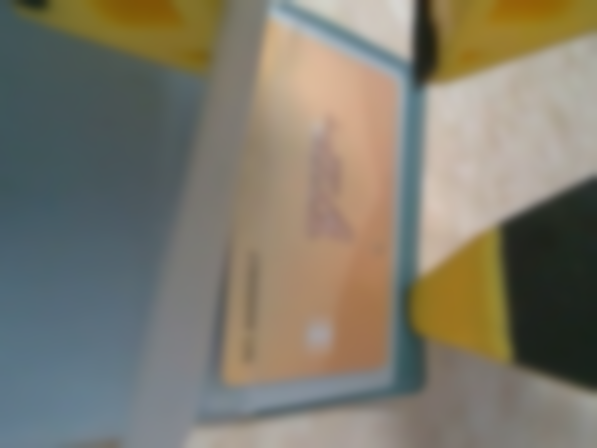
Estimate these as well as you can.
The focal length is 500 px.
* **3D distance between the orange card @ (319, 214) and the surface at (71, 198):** 0.057 metres
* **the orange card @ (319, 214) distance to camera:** 0.126 metres
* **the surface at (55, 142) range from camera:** 0.093 metres
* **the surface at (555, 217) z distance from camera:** 0.119 metres
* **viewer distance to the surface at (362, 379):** 0.134 metres
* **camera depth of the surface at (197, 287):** 0.102 metres
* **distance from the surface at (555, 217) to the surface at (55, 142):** 0.111 metres
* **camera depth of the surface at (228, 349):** 0.110 metres
